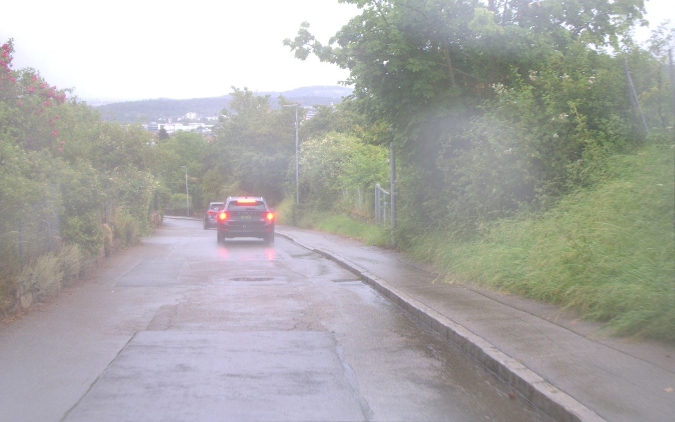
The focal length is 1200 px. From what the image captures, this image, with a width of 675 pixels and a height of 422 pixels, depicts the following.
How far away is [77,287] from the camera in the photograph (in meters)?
18.1

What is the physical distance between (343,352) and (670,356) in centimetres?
307

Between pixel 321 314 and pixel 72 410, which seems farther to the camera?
pixel 321 314

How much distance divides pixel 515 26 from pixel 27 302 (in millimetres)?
10405

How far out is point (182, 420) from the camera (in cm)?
780

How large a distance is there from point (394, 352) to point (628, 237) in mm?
3276

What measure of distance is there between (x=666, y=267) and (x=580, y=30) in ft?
36.8

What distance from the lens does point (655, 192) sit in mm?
14137

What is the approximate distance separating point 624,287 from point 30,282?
7325 millimetres

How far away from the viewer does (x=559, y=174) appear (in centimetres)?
2014

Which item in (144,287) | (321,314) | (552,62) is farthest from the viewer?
(552,62)

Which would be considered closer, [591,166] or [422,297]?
[422,297]

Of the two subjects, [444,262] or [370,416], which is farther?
[444,262]

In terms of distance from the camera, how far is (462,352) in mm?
11070

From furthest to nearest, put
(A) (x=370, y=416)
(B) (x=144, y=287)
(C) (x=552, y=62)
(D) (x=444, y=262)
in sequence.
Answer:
(C) (x=552, y=62) > (D) (x=444, y=262) > (B) (x=144, y=287) > (A) (x=370, y=416)

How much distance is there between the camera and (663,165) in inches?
665

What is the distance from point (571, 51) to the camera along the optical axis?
22875 millimetres

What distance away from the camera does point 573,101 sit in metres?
20.1

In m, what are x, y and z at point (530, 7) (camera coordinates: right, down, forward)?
(3.56, -3.61, 21.92)

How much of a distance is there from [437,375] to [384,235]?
21905 millimetres

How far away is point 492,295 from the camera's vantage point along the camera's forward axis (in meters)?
15.1

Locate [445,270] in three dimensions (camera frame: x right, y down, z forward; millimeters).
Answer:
(1790, 1035, 19556)

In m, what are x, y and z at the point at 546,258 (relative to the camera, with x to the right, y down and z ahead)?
(2.74, 0.66, 15.61)
